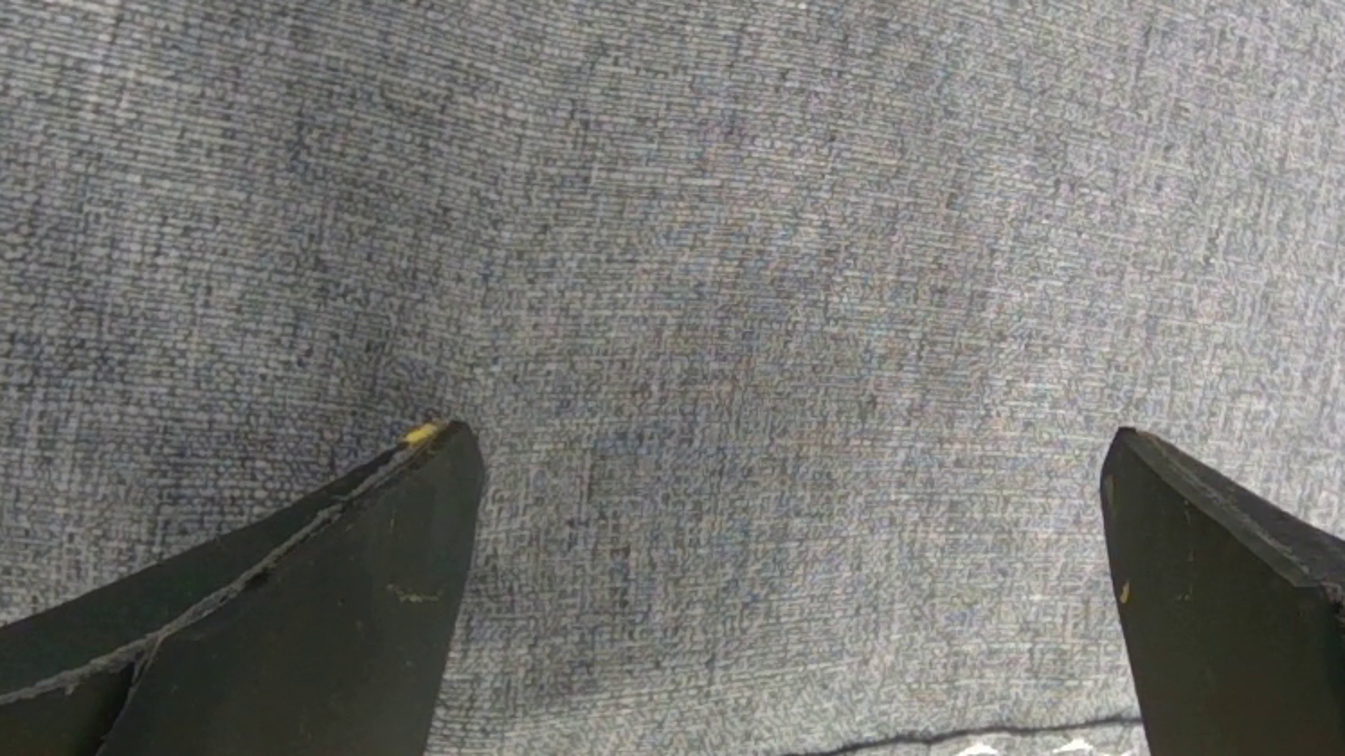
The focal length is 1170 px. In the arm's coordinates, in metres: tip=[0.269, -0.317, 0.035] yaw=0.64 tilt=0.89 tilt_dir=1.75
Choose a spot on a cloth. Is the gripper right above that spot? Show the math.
Cloth: at (829, 72)
Spot straight below the gripper: (707, 424)
Error right in the picture ≈ 0.018 m
Error up in the picture ≈ 0.051 m
Picture right, in the arm's axes = (cos(yaw), sin(yaw)) = (cos(0.64), sin(0.64)) = (0.802, 0.597)
Picture up, in the arm's axes = (-sin(yaw), cos(yaw)) = (-0.597, 0.802)
Move = error right × picture right + error up × picture up = 0.018 × (0.802, 0.597) + 0.051 × (-0.597, 0.802) = (-0.016, 0.052) m
Goal = tip + move = (0.269, -0.317) + (-0.016, 0.052) = (0.253, -0.265) m
Distance to move = √((-0.016)² + 0.052²) = 0.054 m
Lined up (within 0.02 m)? 0.054 ≥ 0.02, so no
